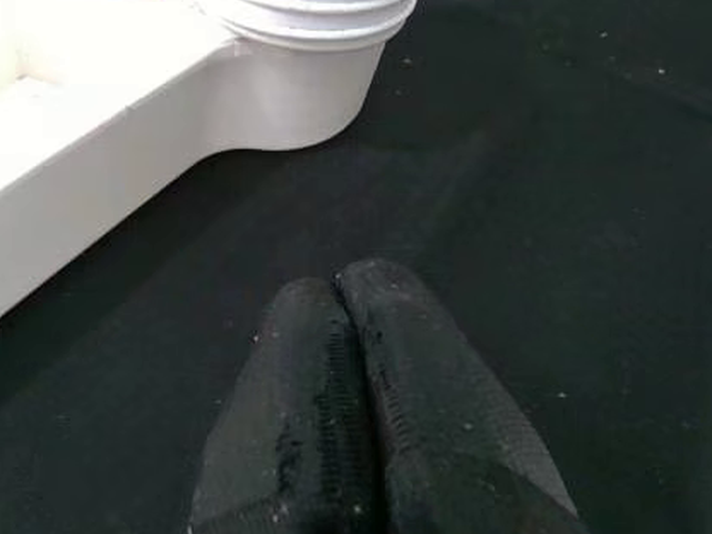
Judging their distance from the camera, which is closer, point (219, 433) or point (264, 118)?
point (219, 433)

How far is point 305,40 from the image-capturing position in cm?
16.9

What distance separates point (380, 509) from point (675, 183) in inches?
8.37

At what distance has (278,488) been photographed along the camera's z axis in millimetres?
57

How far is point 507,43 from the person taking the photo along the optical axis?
27.0 centimetres

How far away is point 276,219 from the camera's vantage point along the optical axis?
20.5 centimetres

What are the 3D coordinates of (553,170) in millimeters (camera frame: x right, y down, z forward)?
(64, -32, 234)

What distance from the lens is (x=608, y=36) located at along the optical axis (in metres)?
0.284

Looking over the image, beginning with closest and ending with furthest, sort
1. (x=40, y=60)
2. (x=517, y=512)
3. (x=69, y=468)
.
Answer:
(x=517, y=512) → (x=69, y=468) → (x=40, y=60)

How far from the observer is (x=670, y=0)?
1.014 ft

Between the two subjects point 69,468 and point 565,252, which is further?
point 565,252

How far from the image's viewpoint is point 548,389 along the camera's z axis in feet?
0.535

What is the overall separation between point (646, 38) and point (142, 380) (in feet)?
0.791

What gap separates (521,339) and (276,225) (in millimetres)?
75

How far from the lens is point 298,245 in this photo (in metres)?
0.194

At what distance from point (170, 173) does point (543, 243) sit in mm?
113

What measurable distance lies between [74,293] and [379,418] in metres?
0.139

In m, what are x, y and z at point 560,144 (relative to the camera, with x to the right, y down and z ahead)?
(0.069, -0.042, 0.242)

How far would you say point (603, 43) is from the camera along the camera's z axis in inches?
11.04

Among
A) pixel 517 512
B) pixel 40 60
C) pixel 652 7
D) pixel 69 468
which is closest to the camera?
pixel 517 512

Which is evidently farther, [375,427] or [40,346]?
[40,346]

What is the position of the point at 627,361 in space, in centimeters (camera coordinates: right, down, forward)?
(7.4, 2.6, 20.0)

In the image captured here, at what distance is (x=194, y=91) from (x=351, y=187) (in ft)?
0.201
